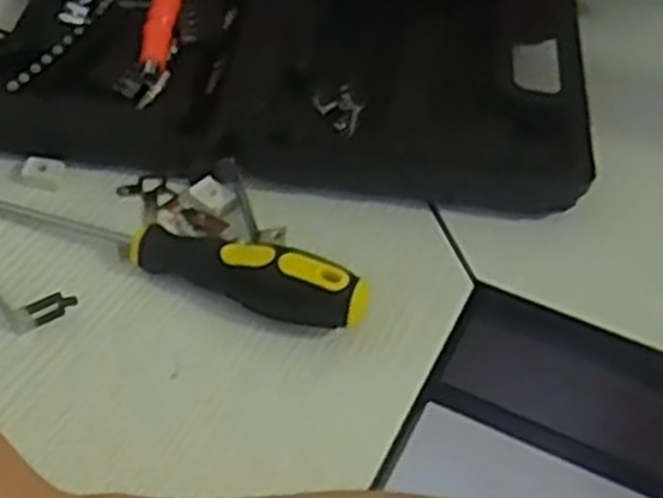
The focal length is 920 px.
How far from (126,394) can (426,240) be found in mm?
160

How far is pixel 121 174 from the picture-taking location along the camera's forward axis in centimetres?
45.7

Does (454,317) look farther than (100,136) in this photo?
No

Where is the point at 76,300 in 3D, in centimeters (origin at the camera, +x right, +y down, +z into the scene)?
(-11.2, 2.3, 39.4)

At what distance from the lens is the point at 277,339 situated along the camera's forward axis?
0.398 m

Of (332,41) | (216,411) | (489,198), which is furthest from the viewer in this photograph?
(332,41)

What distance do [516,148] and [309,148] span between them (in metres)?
0.098

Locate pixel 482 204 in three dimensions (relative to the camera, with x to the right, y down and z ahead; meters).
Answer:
(0.071, -0.021, 0.456)

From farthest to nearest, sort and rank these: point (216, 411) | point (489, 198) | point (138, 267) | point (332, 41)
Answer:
point (332, 41) > point (489, 198) > point (138, 267) > point (216, 411)

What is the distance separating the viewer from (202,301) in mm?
406

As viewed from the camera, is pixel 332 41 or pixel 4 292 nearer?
pixel 4 292

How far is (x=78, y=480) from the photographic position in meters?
0.349

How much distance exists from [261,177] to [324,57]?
8.9 cm

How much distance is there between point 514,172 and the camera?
45.3 cm

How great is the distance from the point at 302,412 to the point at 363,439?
0.088ft

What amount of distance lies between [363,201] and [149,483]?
6.95 inches

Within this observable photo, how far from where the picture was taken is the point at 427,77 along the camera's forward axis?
487mm

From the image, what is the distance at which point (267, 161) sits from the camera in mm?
444

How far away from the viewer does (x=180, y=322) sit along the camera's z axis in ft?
1.310

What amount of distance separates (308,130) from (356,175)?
0.033 metres

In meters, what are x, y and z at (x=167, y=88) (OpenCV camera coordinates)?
(-0.088, -0.086, 0.486)

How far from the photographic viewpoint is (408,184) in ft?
1.514

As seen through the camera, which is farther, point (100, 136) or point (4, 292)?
point (100, 136)
